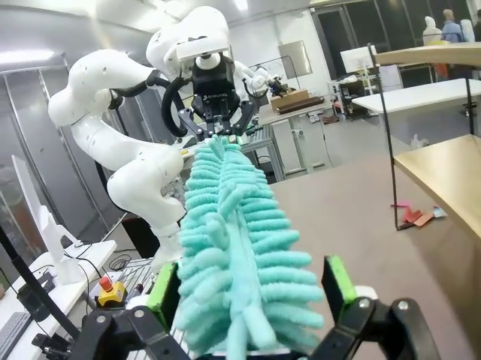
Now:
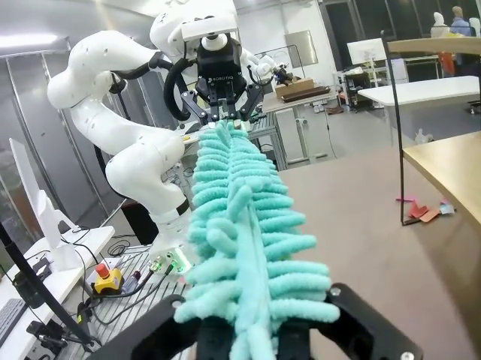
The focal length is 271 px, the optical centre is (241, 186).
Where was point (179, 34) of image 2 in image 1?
[174, 54]
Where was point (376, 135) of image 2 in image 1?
[373, 142]
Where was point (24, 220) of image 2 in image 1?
[25, 236]
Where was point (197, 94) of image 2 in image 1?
[193, 112]
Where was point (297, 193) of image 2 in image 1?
[294, 202]
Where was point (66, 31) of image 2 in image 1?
[63, 47]
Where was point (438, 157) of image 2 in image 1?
[428, 163]
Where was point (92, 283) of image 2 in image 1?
[96, 297]
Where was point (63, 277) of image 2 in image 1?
[67, 290]
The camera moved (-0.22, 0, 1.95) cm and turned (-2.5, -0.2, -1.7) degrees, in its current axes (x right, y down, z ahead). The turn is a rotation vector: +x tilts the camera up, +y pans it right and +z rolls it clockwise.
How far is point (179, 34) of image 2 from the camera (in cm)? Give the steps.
In image 1: (174, 54)
Lens distortion: too large to triangulate
Depth by eye ≈ 39.2 cm
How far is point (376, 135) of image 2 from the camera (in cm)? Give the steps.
In image 1: (373, 142)
Lens distortion: too large to triangulate
Depth by eye ≈ 328.7 cm
